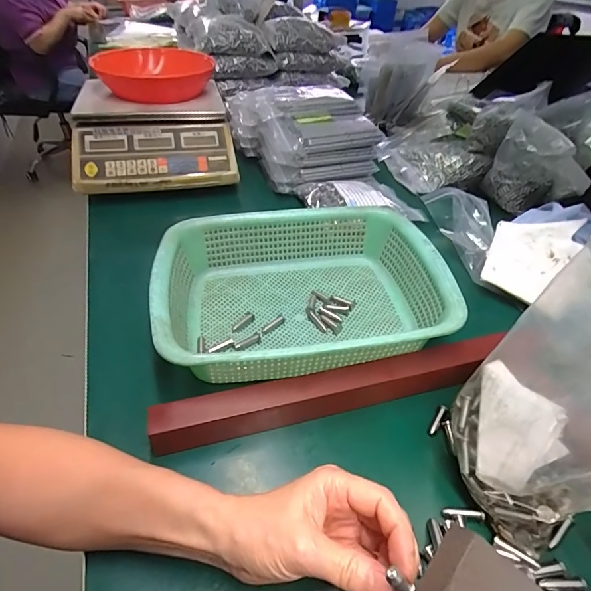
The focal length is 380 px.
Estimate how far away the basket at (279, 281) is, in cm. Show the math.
Endpoints: (149, 316), (460, 289)
Actual size ≈ 35.1 cm
Apparent size = √((460 - 149)² + (316 - 289)²) = 312 px
Depth = focal length · actual size / apparent size = 380 · 35.1 / 312 = 42.8 cm
